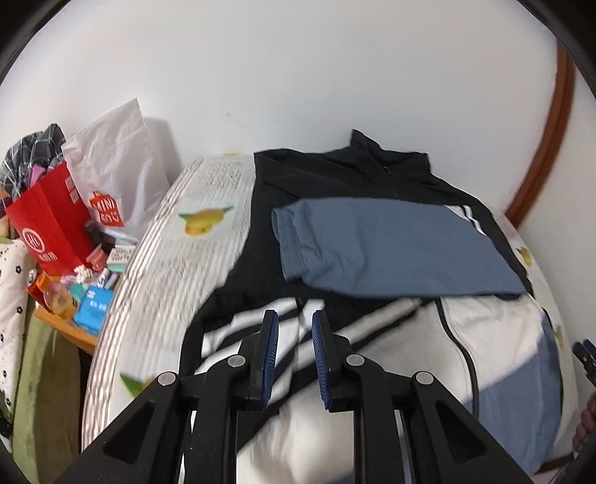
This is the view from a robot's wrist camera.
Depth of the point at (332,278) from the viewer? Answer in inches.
9.6 inches

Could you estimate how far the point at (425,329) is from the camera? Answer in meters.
0.201 meters

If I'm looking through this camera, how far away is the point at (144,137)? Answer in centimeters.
33.3 centimeters

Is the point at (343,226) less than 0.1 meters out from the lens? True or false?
false

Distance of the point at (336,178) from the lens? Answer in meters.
0.383 meters

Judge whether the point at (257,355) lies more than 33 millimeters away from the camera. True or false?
true

